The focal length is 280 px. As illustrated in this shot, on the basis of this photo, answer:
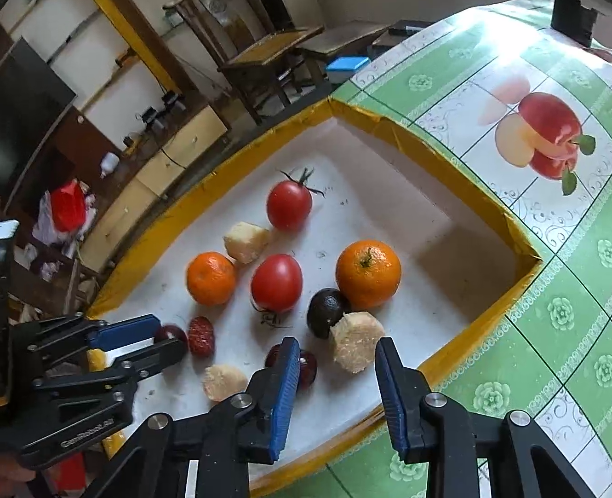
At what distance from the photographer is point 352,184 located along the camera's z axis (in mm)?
194

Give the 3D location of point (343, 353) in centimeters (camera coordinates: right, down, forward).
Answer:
(1.8, 5.1, 13.1)

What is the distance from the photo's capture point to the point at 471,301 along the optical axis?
137mm

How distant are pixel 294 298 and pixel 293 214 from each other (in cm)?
5.4

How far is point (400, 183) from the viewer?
181 millimetres

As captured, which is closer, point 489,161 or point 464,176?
point 464,176

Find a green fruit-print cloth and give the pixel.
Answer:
[583,270]

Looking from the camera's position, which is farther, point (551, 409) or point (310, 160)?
point (310, 160)

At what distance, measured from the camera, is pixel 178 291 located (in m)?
0.215

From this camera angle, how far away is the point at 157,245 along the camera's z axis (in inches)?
8.27

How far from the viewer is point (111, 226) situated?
4.731ft

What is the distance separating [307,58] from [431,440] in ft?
4.565

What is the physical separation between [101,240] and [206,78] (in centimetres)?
124.6

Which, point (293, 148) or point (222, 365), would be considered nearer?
point (222, 365)

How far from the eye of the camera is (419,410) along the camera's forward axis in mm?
67

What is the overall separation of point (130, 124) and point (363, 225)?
6.370 ft

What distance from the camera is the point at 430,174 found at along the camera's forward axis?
0.492 ft

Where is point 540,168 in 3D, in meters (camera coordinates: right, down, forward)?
(0.164, -0.063, 0.145)
